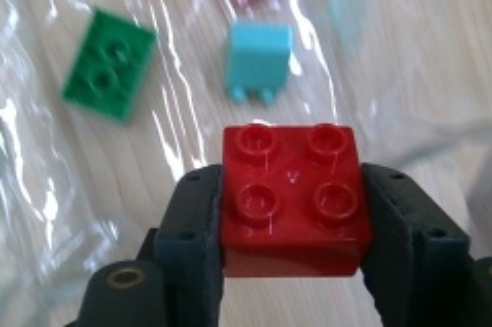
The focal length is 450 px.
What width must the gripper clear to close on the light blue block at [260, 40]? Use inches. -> 1.2
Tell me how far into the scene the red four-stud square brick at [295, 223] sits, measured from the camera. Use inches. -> 3.6
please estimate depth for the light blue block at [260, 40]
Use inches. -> 8.7
